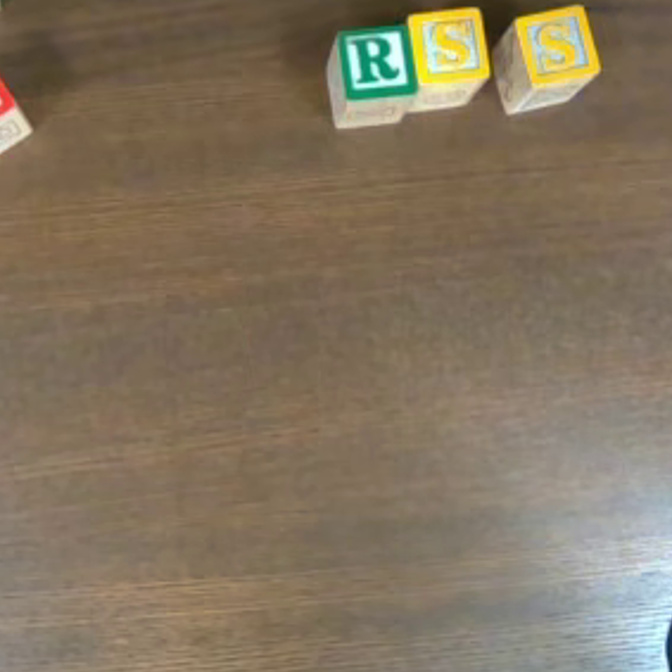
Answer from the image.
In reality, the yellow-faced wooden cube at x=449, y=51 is 2.9 centimetres wide.
